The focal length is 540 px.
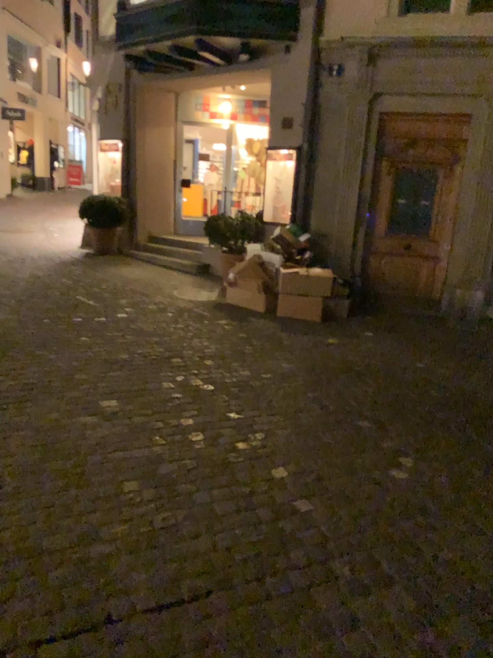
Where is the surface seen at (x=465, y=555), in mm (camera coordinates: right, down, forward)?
(900, 958, 2205)

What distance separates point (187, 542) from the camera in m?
2.14

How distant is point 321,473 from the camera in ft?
9.16

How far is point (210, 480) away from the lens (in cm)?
262

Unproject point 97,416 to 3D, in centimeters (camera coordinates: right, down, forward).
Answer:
(-88, 57, 321)

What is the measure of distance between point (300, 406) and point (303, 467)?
35.1 inches

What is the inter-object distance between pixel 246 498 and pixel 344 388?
1.86 m

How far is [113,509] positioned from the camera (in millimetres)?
2311

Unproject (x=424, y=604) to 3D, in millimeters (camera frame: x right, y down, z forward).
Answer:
(632, 1001, 1905)

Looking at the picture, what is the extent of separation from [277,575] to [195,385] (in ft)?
6.49

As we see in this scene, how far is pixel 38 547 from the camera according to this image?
2027 millimetres

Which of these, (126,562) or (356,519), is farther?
(356,519)

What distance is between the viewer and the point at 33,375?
3805 mm

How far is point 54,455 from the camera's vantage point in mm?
2727

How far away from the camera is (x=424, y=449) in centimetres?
320

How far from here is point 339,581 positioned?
199 cm

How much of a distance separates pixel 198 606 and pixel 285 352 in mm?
3167

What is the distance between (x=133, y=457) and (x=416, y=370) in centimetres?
290

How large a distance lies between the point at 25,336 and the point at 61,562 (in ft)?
10.1
